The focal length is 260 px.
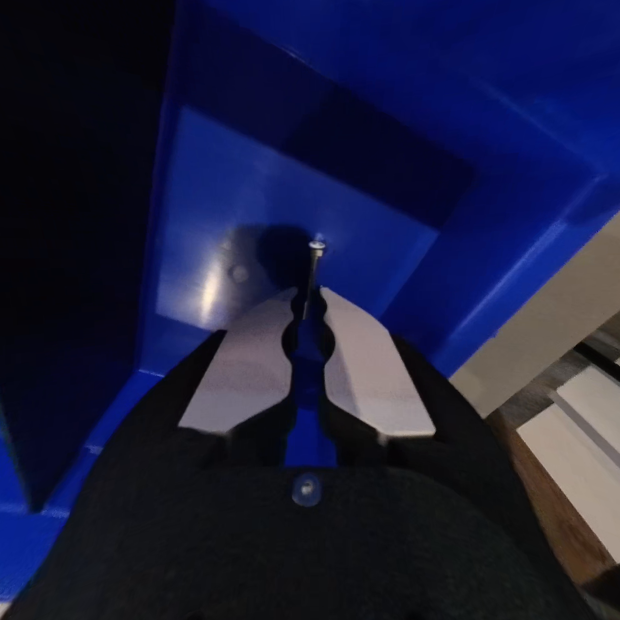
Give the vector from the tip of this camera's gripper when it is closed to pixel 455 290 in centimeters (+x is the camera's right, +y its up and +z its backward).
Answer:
(6.3, -0.2, 3.3)

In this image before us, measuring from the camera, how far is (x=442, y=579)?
0.040 m

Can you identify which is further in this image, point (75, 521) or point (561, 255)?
point (561, 255)

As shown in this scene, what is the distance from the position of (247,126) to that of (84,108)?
0.055m

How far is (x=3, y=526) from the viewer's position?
4.09 inches

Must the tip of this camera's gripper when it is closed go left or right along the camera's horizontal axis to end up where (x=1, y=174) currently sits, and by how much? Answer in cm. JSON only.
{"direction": "left", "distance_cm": 6.2}

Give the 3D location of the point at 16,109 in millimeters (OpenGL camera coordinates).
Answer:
(-58, 40, -51)

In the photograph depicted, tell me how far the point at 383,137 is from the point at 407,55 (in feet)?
0.141

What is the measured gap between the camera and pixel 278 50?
9.3 centimetres

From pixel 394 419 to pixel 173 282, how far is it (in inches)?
4.98

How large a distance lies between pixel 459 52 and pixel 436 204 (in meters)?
0.072

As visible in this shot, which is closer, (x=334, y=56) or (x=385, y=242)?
(x=334, y=56)

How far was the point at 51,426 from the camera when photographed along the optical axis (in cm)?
10.0

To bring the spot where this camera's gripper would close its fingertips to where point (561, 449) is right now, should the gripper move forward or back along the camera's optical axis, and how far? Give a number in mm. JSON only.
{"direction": "forward", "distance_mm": 1189}

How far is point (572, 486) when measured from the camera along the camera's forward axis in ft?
4.102

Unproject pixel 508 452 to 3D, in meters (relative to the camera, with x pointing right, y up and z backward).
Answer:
(0.289, -0.208, -0.379)

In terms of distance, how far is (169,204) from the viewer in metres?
0.119

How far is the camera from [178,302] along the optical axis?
0.476ft

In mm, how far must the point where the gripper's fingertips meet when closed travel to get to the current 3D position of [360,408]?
84

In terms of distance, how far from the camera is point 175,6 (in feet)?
0.279

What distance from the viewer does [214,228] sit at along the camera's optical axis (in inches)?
4.93

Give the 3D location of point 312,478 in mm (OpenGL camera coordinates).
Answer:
(0, -33, -52)

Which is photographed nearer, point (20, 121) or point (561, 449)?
point (20, 121)

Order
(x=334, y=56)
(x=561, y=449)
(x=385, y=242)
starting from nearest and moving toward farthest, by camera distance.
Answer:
(x=334, y=56) < (x=385, y=242) < (x=561, y=449)

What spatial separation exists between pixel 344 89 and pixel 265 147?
1.45 inches

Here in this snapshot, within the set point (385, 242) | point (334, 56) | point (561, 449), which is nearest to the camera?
point (334, 56)

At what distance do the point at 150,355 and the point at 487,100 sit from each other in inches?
7.64
